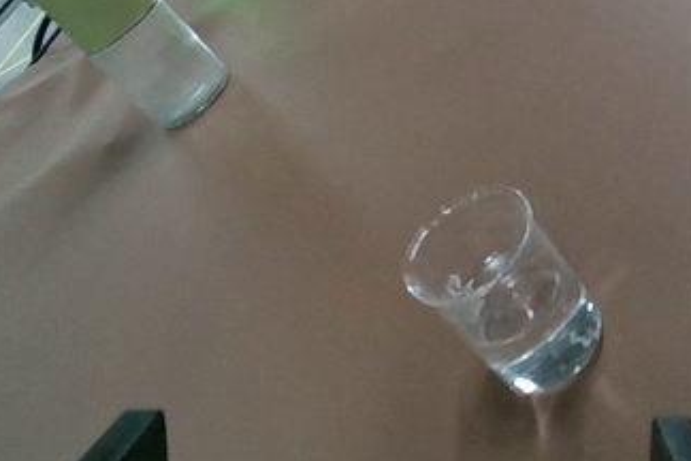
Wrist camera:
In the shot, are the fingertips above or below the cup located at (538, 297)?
below
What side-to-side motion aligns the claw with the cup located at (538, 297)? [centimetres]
right: 3.4 cm
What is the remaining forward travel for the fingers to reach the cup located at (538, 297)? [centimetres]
10.7 cm
